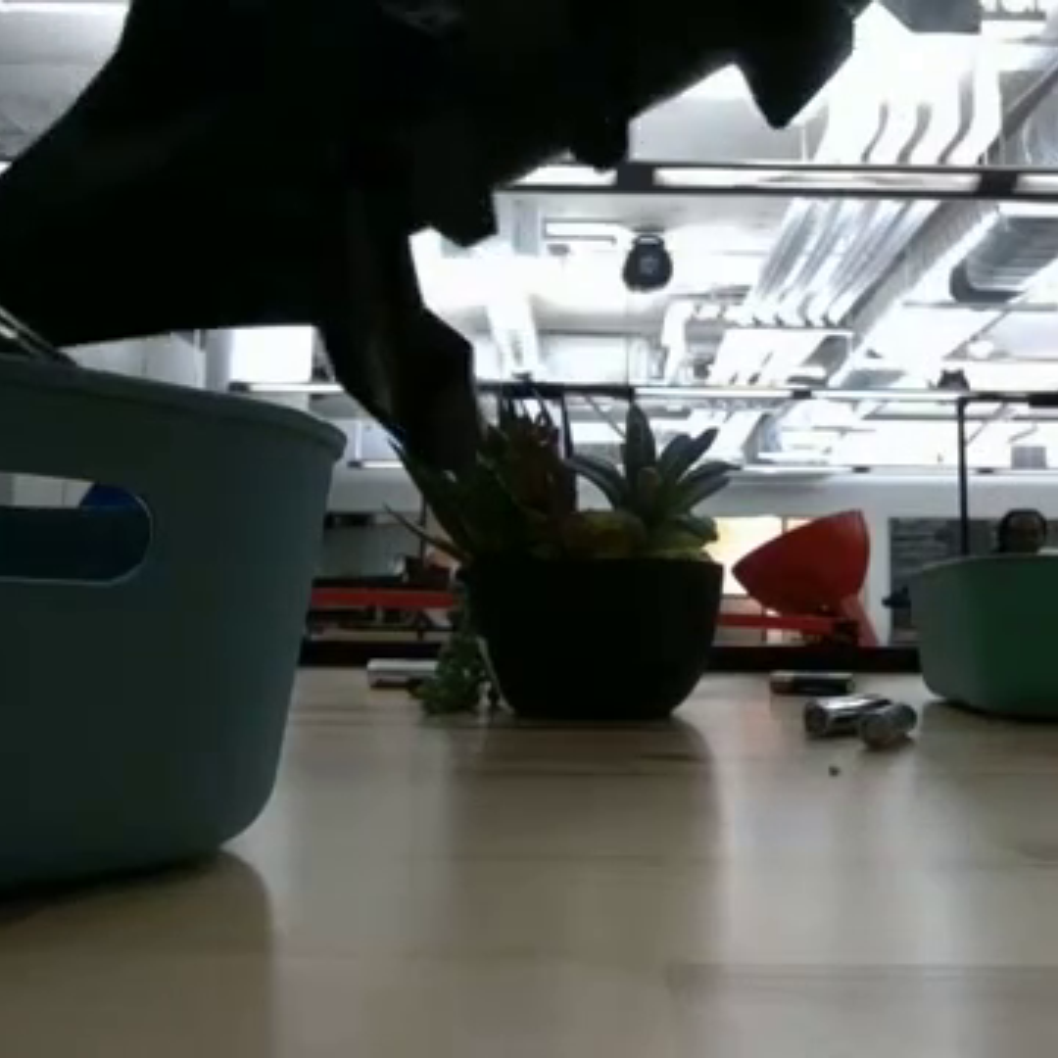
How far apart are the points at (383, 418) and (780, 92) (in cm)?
14.1
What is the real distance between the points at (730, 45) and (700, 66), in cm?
0.9
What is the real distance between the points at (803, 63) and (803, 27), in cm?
0.9
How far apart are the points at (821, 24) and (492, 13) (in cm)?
9.4
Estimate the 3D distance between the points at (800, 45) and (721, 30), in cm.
2.9
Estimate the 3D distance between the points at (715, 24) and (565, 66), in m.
0.047
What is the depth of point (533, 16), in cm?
19.6
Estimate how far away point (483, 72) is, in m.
0.193
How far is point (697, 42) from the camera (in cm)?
22.8
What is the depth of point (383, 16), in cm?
18.3
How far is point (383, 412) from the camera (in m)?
0.268
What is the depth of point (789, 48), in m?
0.251
